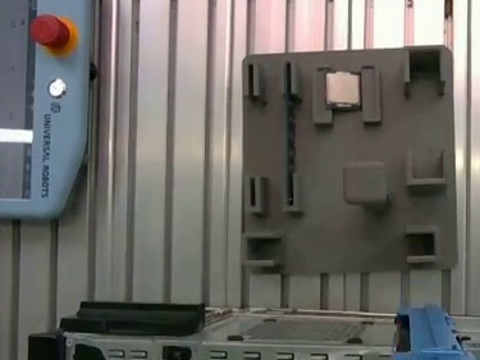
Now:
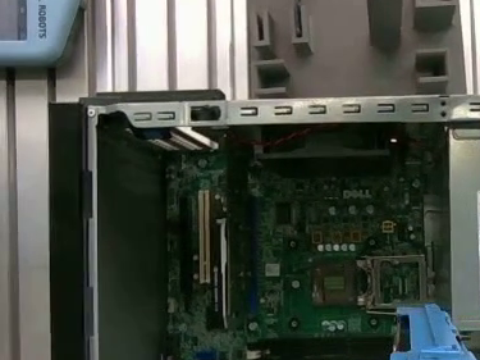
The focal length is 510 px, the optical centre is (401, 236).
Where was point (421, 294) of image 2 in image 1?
out of view
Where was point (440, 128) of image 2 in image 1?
out of view
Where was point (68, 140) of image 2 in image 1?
out of view
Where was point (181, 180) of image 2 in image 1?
hidden
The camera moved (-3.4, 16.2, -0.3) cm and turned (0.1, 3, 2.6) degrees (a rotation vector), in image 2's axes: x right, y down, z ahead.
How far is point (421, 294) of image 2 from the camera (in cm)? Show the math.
Match in image 1: out of view, so can't triangulate
Depth by eye ≈ 45.9 cm
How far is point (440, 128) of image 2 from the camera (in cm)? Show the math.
Match in image 1: out of view, so can't triangulate
Depth by eye ≈ 35.0 cm
